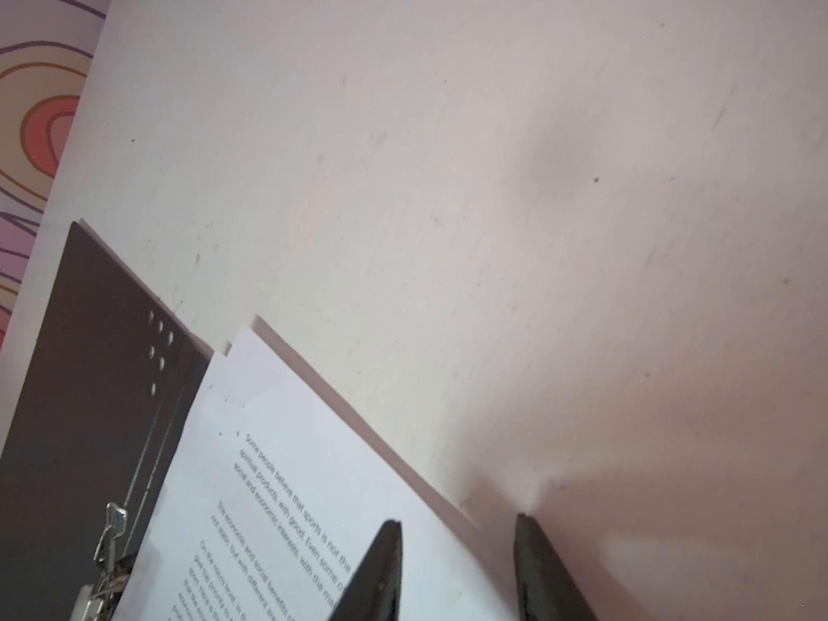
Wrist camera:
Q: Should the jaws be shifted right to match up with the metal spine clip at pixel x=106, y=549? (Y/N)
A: N
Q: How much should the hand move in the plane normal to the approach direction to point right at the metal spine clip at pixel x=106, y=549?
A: left: 198 mm; down: 112 mm
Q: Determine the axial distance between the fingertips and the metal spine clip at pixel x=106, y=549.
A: 75 mm
